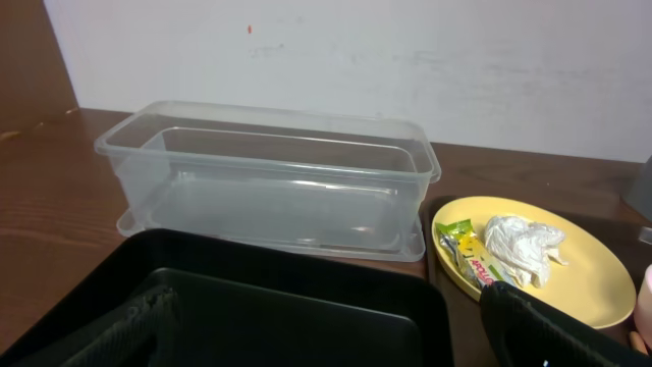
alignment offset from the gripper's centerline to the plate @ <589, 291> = right: 26cm, then down: 16cm
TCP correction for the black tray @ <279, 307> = left: 4cm, then down: 15cm
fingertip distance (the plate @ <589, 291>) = 35cm
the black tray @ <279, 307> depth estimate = 29cm
